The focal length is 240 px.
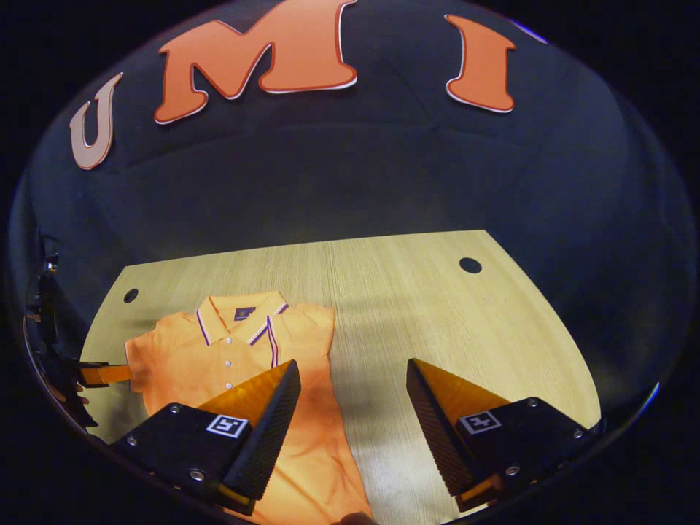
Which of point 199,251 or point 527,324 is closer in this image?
point 527,324

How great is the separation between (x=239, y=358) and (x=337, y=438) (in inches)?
7.48

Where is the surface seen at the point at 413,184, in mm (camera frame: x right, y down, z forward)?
(129, -178, 437)

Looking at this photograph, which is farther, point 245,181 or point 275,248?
point 275,248

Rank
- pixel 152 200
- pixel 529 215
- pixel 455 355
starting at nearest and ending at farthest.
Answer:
pixel 455 355
pixel 152 200
pixel 529 215

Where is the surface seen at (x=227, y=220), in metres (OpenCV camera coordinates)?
(-0.263, -0.104, 0.450)

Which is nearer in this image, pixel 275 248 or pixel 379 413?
pixel 379 413

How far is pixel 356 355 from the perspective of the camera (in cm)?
30.9

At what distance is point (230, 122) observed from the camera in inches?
11.30

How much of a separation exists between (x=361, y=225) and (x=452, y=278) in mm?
236

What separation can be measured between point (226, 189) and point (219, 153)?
87 millimetres

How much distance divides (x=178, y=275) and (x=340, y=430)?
1.689ft

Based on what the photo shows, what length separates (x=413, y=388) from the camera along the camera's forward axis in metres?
0.12

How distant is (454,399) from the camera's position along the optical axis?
0.09 metres

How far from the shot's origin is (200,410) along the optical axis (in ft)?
0.21

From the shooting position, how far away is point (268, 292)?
0.40 meters

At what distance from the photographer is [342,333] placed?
343mm

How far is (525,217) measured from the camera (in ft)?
1.69

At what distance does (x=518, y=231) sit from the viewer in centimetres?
56.0

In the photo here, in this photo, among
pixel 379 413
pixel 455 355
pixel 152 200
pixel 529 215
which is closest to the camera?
pixel 379 413

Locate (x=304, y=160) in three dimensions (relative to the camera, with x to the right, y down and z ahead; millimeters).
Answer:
(-80, -207, 374)

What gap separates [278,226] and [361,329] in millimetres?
304

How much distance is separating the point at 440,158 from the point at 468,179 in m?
0.09
